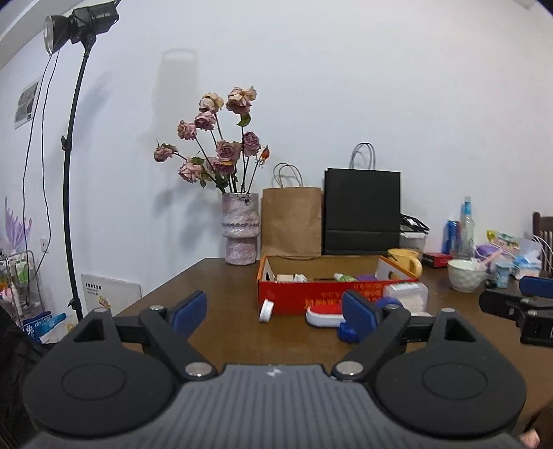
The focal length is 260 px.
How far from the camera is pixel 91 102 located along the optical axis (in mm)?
963

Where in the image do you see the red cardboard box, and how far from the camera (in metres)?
(303, 296), 0.464 metres

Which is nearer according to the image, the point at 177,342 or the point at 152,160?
the point at 177,342

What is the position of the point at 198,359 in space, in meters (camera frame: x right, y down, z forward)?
(-0.021, 0.036, 0.063)

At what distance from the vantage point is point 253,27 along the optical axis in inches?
33.37

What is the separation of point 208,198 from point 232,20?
2.693ft

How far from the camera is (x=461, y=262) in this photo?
59.8 cm

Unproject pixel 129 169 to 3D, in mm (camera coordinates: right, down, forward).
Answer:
(-641, -270, 977)

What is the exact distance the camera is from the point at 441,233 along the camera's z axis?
2.850 ft

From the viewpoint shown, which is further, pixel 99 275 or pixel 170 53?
pixel 99 275

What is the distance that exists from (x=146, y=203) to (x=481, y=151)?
1.449m

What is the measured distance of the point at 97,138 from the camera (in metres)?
0.980

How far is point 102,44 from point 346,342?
174.3 centimetres

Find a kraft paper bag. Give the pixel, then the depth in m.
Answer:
(291, 220), 0.858 m

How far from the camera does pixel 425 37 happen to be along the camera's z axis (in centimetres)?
76.4

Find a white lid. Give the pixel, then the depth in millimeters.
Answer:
(266, 310), 426 millimeters

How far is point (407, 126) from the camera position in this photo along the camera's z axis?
0.836 m

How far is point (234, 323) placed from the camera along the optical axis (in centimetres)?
43.7

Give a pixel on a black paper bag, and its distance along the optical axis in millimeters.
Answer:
(361,210), 786 millimeters

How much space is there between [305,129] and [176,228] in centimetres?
62.9

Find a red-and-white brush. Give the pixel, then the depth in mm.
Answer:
(323, 316), 413 mm

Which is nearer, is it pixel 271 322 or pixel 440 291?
pixel 271 322
